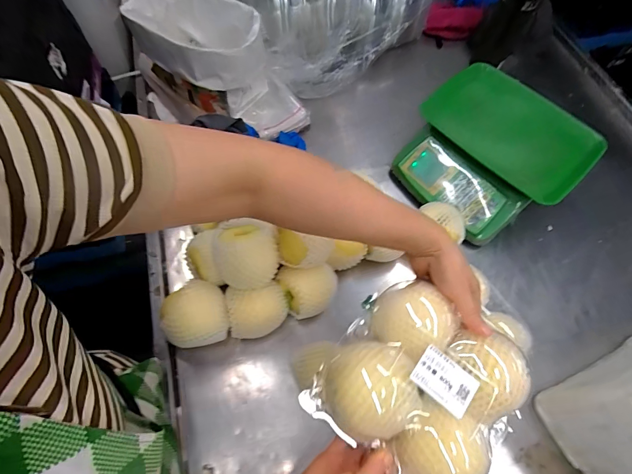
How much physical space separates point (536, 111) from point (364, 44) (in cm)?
38.7

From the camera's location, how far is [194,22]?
673mm

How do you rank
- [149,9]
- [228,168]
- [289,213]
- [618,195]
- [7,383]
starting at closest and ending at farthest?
[7,383] < [228,168] < [289,213] < [149,9] < [618,195]

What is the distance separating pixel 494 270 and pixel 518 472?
305 millimetres

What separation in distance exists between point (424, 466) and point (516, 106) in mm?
619

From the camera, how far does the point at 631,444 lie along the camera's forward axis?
388mm

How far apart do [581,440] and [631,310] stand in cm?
29.0

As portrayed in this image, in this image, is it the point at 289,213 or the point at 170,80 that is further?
the point at 170,80

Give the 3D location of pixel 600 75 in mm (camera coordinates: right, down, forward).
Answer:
(681, -387, 837)

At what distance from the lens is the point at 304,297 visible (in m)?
0.51

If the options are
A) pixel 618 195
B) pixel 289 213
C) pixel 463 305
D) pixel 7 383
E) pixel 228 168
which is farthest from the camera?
pixel 618 195

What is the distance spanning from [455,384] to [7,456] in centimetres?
33.3

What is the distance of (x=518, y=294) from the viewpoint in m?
0.61

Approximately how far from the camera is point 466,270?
0.38 meters

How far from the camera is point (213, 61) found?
21.99 inches

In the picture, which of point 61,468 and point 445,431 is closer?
point 61,468

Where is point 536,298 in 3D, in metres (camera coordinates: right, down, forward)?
(0.384, 0.107, 0.611)

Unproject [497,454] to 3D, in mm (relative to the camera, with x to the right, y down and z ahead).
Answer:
(258, 309, 497)

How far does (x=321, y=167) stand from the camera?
31.7cm

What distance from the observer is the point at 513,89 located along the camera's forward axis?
0.66 metres

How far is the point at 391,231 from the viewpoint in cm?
35.1

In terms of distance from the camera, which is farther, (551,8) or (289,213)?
(551,8)

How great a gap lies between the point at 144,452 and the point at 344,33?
2.548ft
